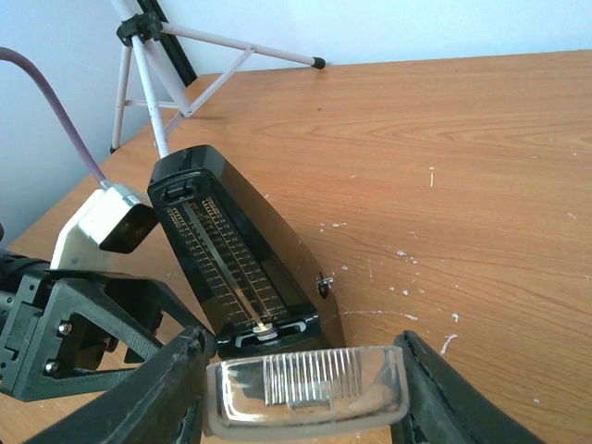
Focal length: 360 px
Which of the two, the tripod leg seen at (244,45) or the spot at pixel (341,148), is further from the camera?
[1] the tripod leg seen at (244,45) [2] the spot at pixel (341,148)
1
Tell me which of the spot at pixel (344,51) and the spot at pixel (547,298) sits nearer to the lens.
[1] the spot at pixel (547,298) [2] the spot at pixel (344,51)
1
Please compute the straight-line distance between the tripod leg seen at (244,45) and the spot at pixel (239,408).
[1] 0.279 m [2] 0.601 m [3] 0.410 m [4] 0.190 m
2
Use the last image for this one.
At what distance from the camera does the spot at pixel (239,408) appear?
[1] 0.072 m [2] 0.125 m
1
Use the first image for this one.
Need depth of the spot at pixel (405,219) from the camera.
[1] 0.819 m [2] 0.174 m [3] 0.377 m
3
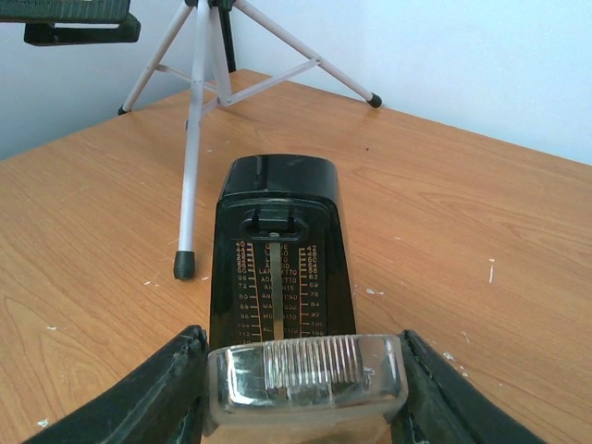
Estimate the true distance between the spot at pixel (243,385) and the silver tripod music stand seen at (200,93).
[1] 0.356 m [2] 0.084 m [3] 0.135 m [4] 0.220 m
1
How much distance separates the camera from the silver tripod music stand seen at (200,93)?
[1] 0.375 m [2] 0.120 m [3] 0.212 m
1
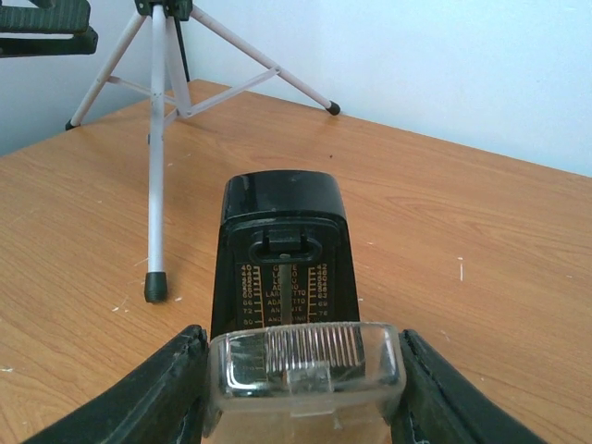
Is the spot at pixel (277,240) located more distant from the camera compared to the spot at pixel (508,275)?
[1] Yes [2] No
2
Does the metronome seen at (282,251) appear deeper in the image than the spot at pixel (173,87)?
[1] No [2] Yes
1
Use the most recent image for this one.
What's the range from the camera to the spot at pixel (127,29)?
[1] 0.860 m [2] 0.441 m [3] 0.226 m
2
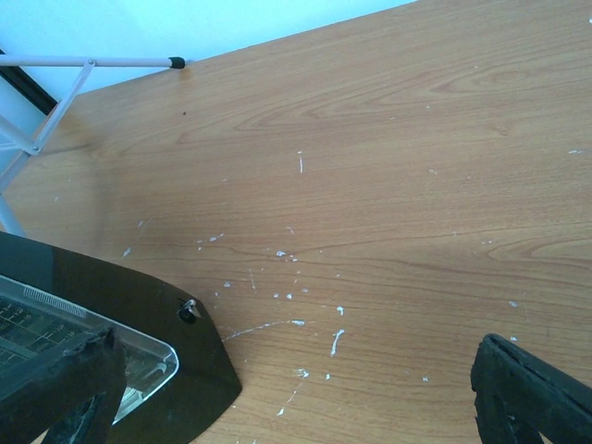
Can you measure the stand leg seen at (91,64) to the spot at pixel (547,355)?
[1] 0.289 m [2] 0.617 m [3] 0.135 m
2
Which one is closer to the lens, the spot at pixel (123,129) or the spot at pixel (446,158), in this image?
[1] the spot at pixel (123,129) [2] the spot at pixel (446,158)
2
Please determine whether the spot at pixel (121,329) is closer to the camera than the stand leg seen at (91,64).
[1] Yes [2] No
1
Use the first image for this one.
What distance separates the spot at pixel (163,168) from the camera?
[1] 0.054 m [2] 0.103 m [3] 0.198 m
3
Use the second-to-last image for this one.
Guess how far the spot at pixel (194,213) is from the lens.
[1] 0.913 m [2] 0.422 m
2
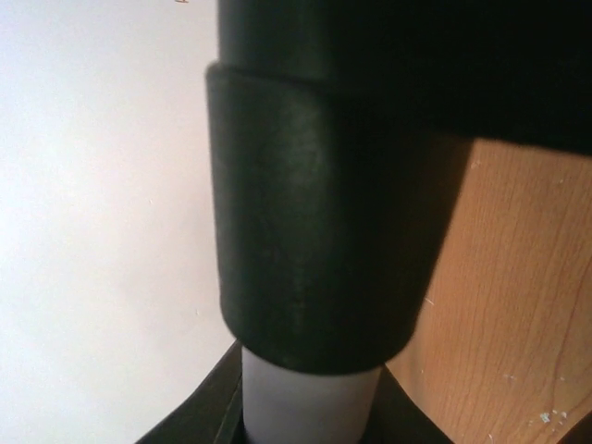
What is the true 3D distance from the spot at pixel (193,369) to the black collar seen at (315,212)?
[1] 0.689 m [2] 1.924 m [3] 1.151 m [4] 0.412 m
1
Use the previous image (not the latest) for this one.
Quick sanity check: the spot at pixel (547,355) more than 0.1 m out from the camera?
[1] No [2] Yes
2
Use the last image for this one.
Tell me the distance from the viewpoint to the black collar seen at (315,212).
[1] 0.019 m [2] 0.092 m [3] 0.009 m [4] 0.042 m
4
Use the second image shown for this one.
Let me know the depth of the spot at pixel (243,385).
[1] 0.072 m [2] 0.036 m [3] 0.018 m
1
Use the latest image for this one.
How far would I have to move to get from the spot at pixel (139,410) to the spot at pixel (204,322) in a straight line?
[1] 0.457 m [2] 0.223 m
2
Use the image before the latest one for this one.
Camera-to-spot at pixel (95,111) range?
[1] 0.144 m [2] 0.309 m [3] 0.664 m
3
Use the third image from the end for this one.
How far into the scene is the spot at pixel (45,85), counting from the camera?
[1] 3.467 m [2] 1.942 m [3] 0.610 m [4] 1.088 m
3
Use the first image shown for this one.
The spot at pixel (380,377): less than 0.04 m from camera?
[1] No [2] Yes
1
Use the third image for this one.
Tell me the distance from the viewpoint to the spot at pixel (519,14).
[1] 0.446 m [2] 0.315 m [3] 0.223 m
1
